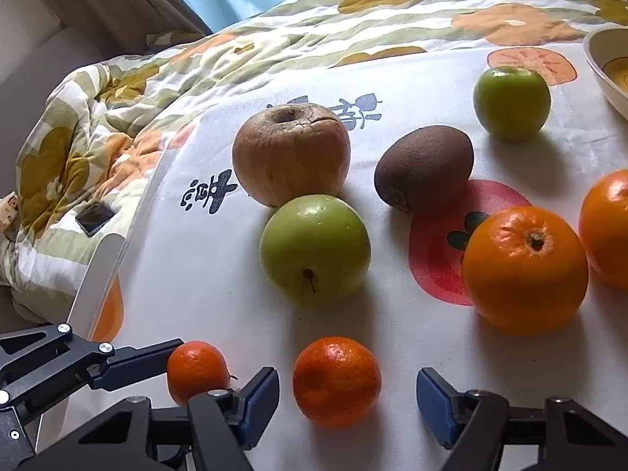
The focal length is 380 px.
If a depth image from this camera shows near things brighter, would the dark phone appear darker than the green apple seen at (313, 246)?
yes
If the dark phone were perfectly sharp in this shot, would any blur on the green apple come from it being behind the focus or in front of the focus?
in front of the focus
Which way, left or right in the camera view, would the dark phone need to slide to close the horizontal gap with the green apple?
right
For someone looking through this camera's viewfinder, is the dark phone on their left or right?
left
